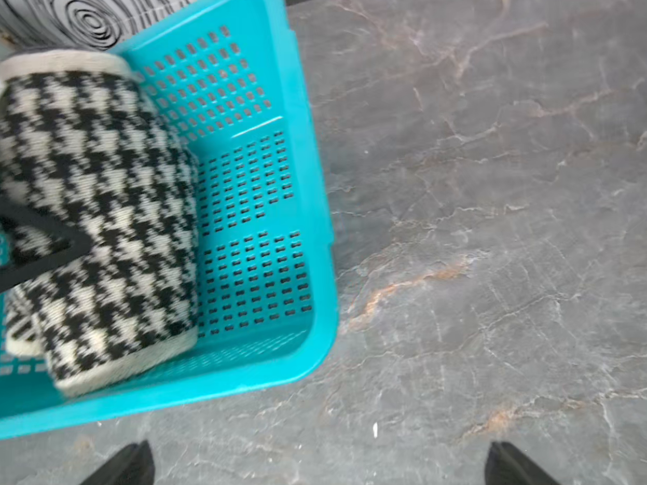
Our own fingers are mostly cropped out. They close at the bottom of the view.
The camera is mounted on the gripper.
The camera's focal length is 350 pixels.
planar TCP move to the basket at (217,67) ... Left 0.090 meters; up 0.094 meters.
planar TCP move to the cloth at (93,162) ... Left 0.172 meters; up 0.034 meters.
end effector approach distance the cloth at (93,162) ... 0.200 meters.
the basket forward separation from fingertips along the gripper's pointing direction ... 0.271 meters.
